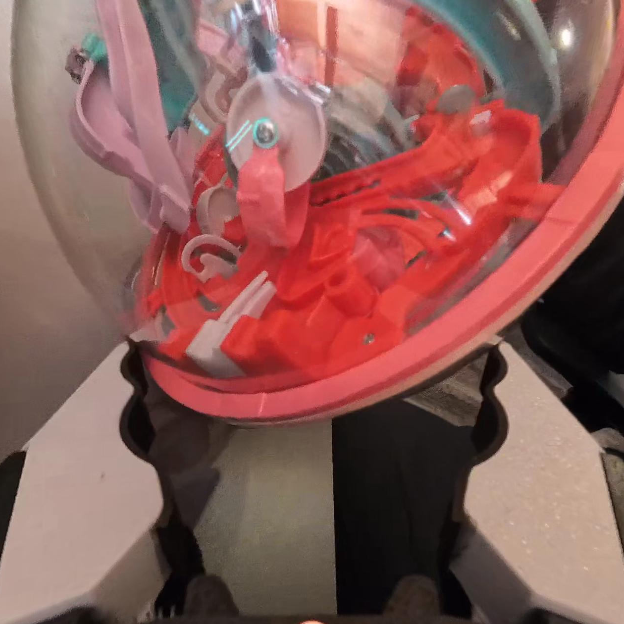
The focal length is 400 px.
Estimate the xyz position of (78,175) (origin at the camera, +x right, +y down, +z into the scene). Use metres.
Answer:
(-0.062, -0.034, 0.113)

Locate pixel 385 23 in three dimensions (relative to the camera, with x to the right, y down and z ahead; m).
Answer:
(0.015, -0.057, 0.092)

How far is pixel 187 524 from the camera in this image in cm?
13.8

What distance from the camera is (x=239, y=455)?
0.17 meters

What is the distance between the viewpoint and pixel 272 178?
0.09m

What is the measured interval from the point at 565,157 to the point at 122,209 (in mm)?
105

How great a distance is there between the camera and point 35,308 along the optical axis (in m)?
0.16

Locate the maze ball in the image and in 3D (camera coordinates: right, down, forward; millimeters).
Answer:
(328, 154), at (4, -32, 92)

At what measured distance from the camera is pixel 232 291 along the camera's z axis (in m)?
0.10

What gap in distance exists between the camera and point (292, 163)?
91 millimetres

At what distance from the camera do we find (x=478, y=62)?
0.09 metres

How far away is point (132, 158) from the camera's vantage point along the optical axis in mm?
107
